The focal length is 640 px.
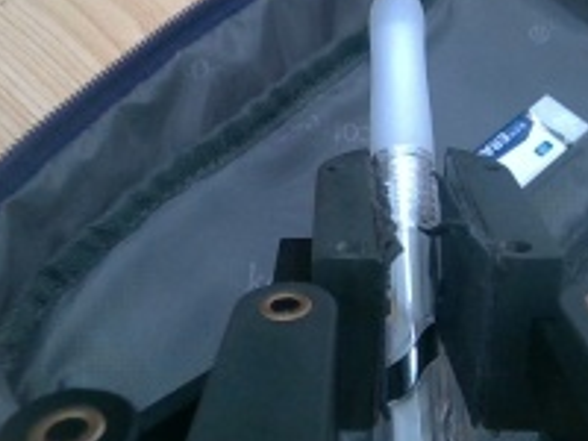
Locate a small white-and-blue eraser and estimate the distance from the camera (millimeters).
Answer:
[533,142], 175 millimeters

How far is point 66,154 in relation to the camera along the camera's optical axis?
0.17 metres

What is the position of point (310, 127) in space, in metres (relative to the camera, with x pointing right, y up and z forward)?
(0.005, 0.028, 0.190)

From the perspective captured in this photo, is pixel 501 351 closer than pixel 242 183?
Yes

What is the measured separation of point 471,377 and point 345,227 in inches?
0.95

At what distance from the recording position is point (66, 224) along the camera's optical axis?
6.69 inches

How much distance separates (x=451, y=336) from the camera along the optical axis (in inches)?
3.41

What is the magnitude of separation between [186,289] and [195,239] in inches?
0.54

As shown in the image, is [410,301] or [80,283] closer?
[410,301]

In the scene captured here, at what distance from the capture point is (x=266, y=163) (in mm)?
185

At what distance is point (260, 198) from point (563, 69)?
10.4cm

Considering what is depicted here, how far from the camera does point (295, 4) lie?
7.50 inches

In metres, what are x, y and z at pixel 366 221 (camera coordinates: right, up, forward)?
(0.010, 0.000, 0.083)

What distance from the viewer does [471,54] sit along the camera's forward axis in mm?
198

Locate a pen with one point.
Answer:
(404, 95)

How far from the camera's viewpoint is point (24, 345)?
0.542ft

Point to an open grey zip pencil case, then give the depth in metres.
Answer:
(219, 151), 0.185 metres

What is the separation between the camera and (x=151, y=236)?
175 mm

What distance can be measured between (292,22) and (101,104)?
6.2cm
